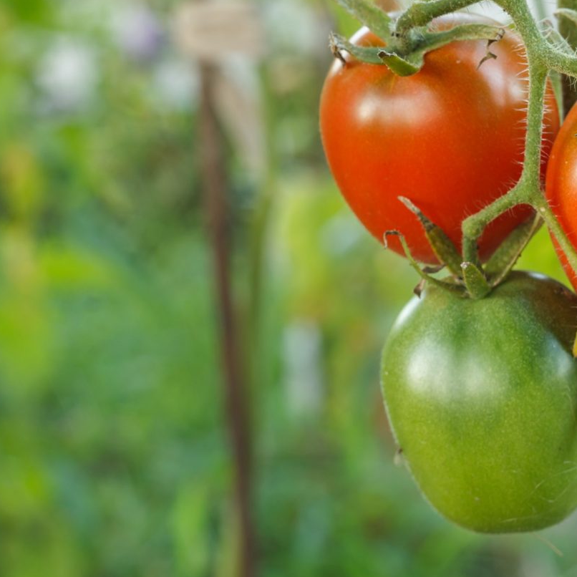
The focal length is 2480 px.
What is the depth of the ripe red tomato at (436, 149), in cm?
54.5
